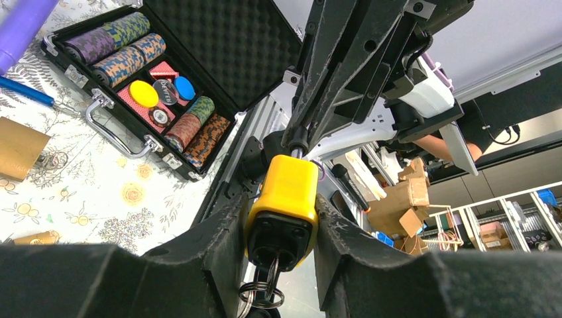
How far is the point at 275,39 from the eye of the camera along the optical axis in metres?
0.608

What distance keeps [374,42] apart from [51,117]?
42.7cm

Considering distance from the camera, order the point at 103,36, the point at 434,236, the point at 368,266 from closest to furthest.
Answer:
the point at 368,266, the point at 103,36, the point at 434,236

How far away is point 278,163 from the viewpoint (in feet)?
0.425

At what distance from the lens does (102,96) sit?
1.380 ft

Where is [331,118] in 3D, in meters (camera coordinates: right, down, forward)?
(0.038, -0.034, 0.219)

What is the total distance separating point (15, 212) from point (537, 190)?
189.20 inches

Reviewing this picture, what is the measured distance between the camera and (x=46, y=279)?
0.031 m

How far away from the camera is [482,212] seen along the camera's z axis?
396.1 cm

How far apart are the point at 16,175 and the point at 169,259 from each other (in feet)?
1.242

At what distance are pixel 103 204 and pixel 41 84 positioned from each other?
186mm

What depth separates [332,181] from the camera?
38.67 inches

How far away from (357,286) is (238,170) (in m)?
0.582

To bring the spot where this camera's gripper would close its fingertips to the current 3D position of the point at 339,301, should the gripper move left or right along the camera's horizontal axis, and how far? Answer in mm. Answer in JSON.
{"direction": "right", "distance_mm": 17}

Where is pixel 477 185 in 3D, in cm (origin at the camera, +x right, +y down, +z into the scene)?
(293.1, 35.7, 423.8)

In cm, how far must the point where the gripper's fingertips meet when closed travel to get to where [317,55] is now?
9.6

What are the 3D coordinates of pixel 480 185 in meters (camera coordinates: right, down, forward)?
(2.970, 0.346, 4.222)

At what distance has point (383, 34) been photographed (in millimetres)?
178

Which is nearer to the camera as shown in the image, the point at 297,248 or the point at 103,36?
the point at 297,248

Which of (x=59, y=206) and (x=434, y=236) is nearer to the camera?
(x=59, y=206)

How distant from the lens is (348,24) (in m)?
0.184

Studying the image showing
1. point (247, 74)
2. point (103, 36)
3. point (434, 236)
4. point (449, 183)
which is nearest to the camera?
point (103, 36)

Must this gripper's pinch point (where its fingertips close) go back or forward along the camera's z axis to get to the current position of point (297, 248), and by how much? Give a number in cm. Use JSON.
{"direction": "back", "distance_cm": 3.5}

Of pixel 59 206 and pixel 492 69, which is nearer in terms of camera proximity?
pixel 59 206

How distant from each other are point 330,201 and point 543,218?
12.994ft

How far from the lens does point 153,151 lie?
1.499ft

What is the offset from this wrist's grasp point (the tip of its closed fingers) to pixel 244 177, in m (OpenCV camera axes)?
(-0.082, 0.015, 0.480)
